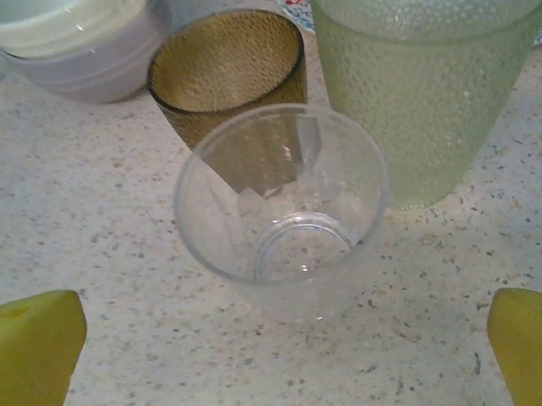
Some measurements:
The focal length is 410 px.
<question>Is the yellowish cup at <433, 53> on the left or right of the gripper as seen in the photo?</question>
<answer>Right.</answer>
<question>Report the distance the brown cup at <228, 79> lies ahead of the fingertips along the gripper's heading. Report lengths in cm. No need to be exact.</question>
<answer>15 centimetres.</answer>
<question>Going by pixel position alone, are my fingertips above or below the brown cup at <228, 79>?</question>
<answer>Below.</answer>
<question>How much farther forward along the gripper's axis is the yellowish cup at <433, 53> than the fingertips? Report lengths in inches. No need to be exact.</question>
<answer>2 inches.</answer>
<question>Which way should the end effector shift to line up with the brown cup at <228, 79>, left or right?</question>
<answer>Left.</answer>
